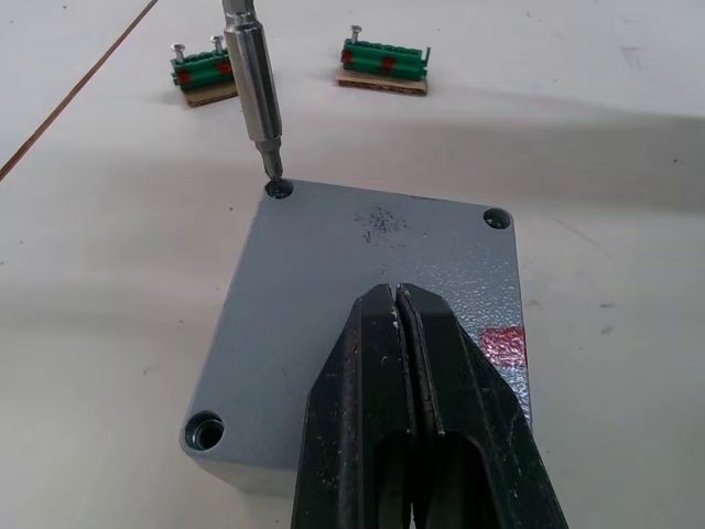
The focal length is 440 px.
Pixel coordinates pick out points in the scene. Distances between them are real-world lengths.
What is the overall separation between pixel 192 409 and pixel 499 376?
0.204ft

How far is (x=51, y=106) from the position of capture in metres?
0.218

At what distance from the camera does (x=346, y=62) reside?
24.3 centimetres

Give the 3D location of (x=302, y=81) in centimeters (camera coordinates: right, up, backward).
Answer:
(-2.9, 10.2, -24.5)

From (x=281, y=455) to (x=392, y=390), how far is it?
36mm

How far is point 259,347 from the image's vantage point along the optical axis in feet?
0.327

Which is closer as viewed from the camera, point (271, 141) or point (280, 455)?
point (280, 455)

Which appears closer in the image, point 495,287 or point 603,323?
point 495,287

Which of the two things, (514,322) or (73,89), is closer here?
(514,322)

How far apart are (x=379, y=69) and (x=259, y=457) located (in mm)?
219

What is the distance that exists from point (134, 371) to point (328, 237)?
8.6 cm

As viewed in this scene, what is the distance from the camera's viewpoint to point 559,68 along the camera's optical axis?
27.4cm

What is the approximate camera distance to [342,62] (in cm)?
24.5

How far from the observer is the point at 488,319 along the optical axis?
0.104 meters

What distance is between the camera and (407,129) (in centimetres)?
22.7

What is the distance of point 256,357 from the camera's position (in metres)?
0.098

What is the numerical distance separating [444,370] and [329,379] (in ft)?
0.062

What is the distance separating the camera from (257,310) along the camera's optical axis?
0.346 feet

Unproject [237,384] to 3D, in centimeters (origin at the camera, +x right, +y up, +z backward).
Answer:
(-2.5, -2.6, -9.4)

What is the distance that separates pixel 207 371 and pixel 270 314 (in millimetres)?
19

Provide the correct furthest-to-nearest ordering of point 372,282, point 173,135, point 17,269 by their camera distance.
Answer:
1. point 173,135
2. point 17,269
3. point 372,282

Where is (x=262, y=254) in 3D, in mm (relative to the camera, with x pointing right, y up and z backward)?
(-24, 2, -115)

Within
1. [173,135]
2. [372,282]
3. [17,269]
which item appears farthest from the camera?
[173,135]
